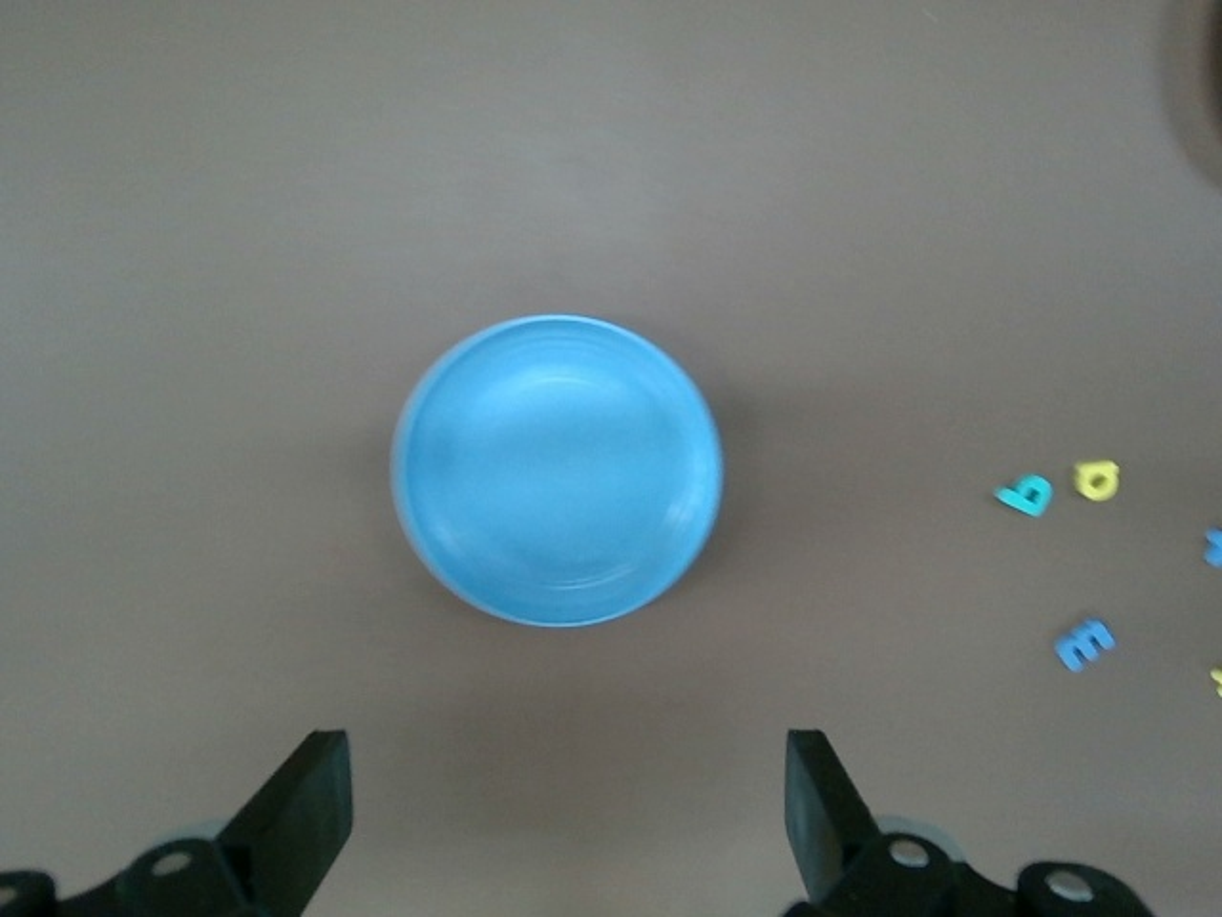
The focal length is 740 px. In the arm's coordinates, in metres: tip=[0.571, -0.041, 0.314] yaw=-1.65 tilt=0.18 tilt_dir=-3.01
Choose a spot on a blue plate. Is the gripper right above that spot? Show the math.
Blue plate: pixel (558, 449)
Going straight down, the gripper lands at: (580, 437)
Error right in the picture ≈ -0.014 m
Error up in the picture ≈ -0.007 m
Picture right, in the arm's axes = (cos(yaw), sin(yaw)) = (cos(-1.65), sin(-1.65)) = (-0.079, -0.997)
Picture up, in the arm's axes = (-sin(yaw), cos(yaw)) = (0.997, -0.079)
Move = error right · picture right + error up · picture up = -0.014 · (-0.079, -0.997) + (-0.007) · (0.997, -0.079) = (-0.006, 0.015) m
New position = tip + move = (0.571, -0.041) + (-0.006, 0.015) = (0.565, -0.026) m
Distance to move = √((-0.006)² + 0.015²) = 0.016 m
Lined up (within 0.02 m)? 0.016 < 0.02, so yes
